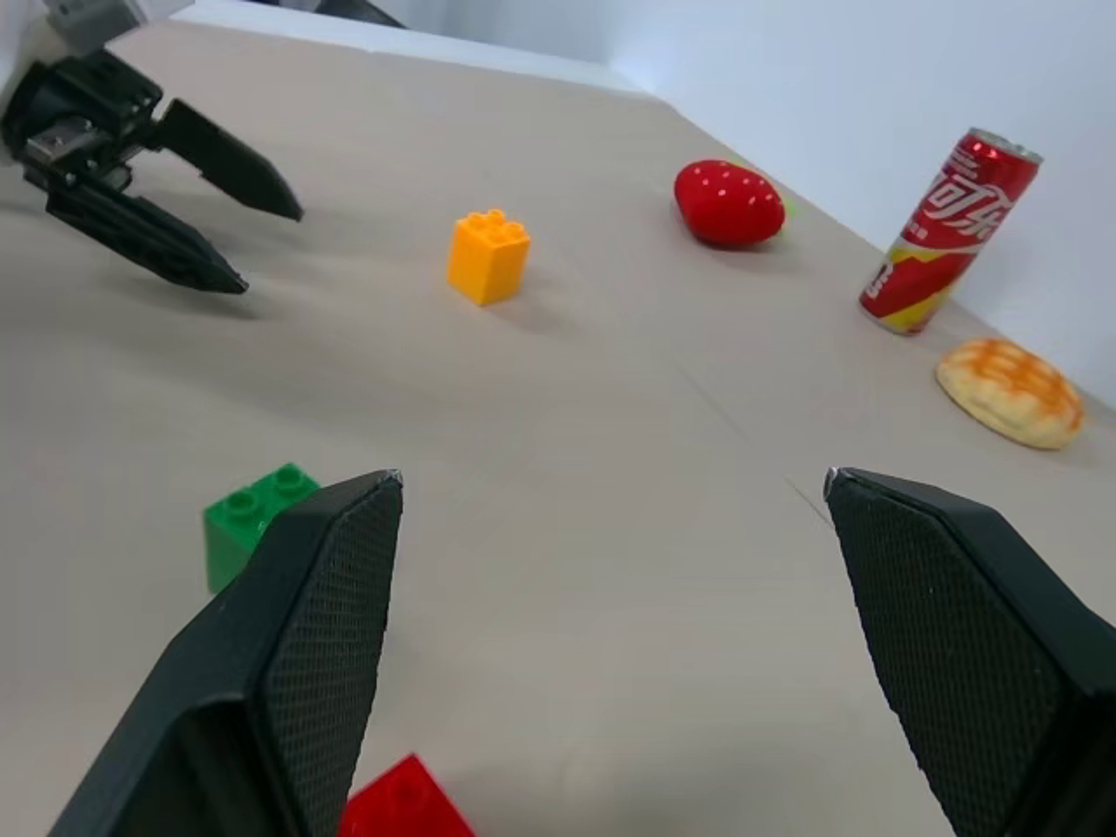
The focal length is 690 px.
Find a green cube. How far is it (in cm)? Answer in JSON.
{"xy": [238, 518], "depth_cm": 18.6}
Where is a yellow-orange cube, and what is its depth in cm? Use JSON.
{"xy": [490, 248], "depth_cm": 35.6}
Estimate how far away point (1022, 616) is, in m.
0.063
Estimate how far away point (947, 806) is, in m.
0.073
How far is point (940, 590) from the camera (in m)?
0.073
